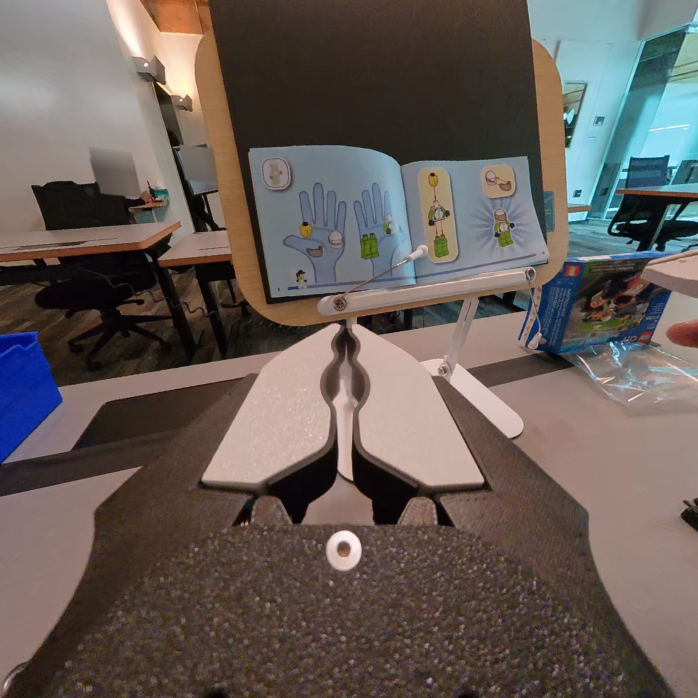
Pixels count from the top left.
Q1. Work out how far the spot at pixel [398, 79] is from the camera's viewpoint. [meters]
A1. about 0.249 meters

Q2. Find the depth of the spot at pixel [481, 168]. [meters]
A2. about 0.274 meters

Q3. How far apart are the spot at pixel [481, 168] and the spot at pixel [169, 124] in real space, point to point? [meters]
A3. about 6.276 meters

